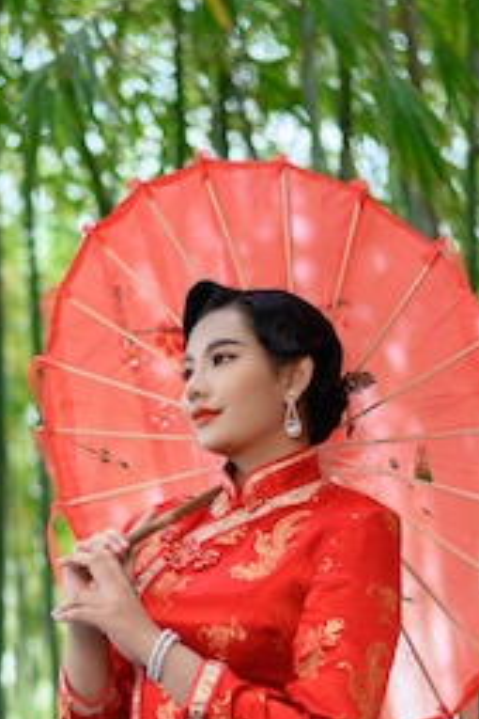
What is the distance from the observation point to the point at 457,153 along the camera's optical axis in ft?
20.3

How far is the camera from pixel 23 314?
984 centimetres

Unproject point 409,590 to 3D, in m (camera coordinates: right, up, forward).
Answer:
(0.22, -0.30, 2.97)

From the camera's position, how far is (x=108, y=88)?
5667 mm

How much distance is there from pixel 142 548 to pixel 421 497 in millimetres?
377

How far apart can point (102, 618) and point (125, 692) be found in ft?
0.83

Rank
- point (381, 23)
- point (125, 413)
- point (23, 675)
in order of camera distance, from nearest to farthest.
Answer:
1. point (125, 413)
2. point (381, 23)
3. point (23, 675)

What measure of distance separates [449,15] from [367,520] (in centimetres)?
252

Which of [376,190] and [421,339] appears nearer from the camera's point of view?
[421,339]

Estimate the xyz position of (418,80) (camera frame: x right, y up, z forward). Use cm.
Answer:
(39, 61, 516)

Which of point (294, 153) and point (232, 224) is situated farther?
point (294, 153)

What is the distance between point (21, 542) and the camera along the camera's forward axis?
10.3 metres

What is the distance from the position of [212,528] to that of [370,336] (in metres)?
0.34

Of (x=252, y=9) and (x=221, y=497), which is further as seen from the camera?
(x=252, y=9)

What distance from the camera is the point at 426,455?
9.46 feet

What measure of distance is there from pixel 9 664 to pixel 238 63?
6.17m

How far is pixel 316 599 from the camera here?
8.32ft

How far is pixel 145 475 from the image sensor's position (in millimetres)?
3016

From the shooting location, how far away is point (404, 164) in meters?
4.47

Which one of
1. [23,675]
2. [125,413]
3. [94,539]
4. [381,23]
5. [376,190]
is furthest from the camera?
[23,675]

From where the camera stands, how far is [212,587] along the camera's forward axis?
8.56ft

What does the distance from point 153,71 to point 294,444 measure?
3300 millimetres

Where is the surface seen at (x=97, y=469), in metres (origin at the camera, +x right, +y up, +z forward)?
(-0.19, -0.14, 3.03)
